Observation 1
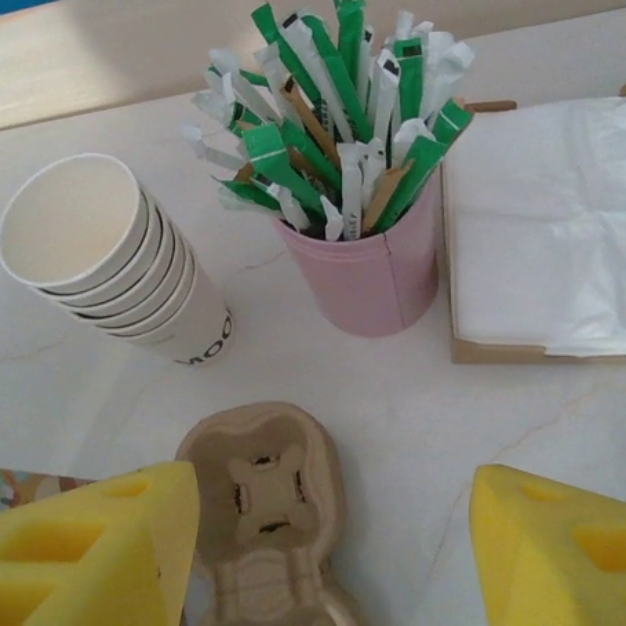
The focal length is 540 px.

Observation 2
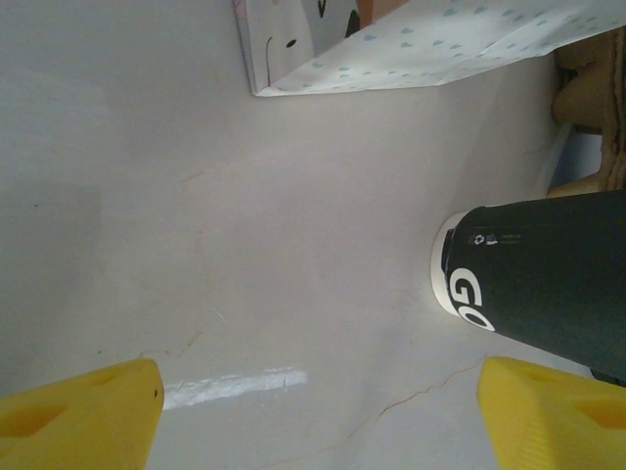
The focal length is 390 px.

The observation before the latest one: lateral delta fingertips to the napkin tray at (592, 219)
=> The left/right displacement of the napkin tray at (592, 219) relative to the tool tip is 0.190 metres to the right.
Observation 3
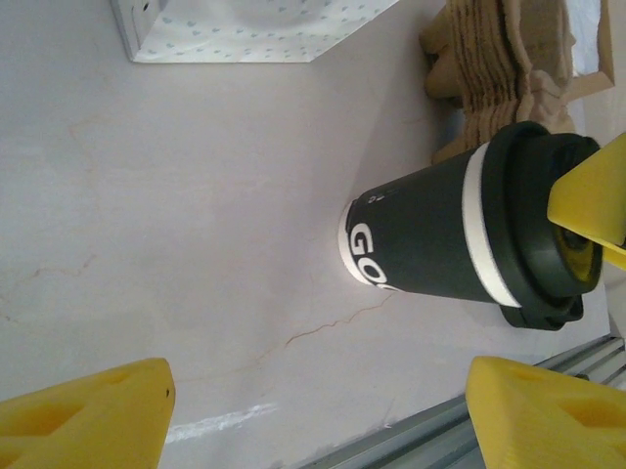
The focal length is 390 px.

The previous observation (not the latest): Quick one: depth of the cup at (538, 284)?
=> The z-distance from the camera to the cup at (538, 284) is 0.152 metres.
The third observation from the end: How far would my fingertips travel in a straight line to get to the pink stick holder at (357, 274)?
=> From the fingertips, the distance to the pink stick holder at (357, 274) comes to 0.247 metres.
